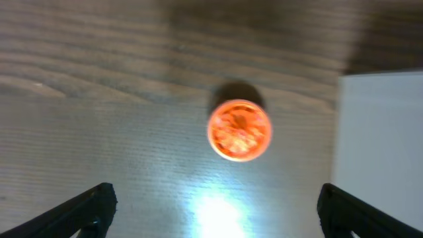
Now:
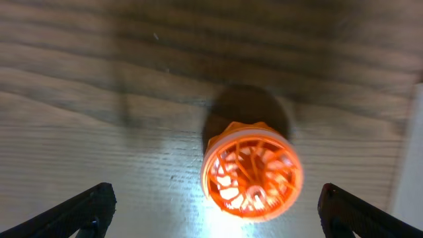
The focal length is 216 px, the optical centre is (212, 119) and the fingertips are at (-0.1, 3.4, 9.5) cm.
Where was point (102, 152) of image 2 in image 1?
[142, 121]
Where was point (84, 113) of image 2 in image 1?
[134, 94]
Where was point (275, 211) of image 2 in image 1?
[254, 153]
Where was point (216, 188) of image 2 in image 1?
[216, 138]
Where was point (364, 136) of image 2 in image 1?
[310, 110]
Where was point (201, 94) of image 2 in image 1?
[208, 82]
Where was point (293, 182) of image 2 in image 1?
[264, 132]
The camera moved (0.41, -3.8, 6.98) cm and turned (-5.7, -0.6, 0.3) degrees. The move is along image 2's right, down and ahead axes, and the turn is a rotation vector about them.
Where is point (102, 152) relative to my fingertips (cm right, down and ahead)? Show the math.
In image 1: (142, 121)
Lens distortion: small
Corrected for the turn = (142, 121) rotated by (5.7, 0.6, -0.3) degrees = (144, 100)
Shift in y = 100 − 152 = -52 px
Pixels from centre = 100 − 119 = -19 px
Depth = (focal length × move down − pixels from centre × move ahead) / shift = (216 × (-3.8) − (-19) × 6.98) / (-52) = (-820.8 − (-132.62)) / (-52) = -688.18 / (-52) = 13.2 cm
Right of the camera ≈ -6.9 cm
Down from the camera ≈ 2.0 cm
Offset = (right, down, depth) − fingertips = (-6.9, 2.0, 13.2) − (-0.1, 3.4, 9.5) = (-6.8, -1.4, 3.7) cm
Between the fingers? no
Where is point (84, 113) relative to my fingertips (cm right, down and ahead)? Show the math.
In image 1: (134, 94)
Lens distortion: small
Corrected for the turn = (134, 94) rotated by (5.7, 0.6, -0.3) degrees = (135, 72)
Shift in x = 135 − 84 = 51 px
Pixels from centre = 135 − 212 = -77 px
Depth = (focal length × move right − pixels from centre × move ahead) / shift = (216 × 0.41 − (-77) × 6.98) / 51 = (88.56 − (-537.46)) / 51 = 626.02 / 51 = 12.3 cm
Right of the camera = (x − centre x) × depth / focal length = (84 − 212) × 12.3 / 216 = -7.3 cm
Down from the camera = (y − centre y) × depth / focal length = (113 − 119) × 12.3 / 216 = -0.3 cm
Offset = (right, down, depth) − fingertips = (-7.3, -0.3, 12.3) − (-0.1, 3.4, 9.5) = (-7.2, -3.7, 2.8) cm
Between the fingers? no
